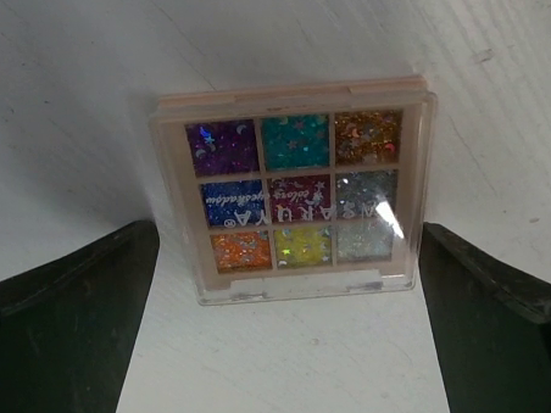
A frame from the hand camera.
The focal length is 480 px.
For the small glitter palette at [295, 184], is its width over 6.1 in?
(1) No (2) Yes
(1)
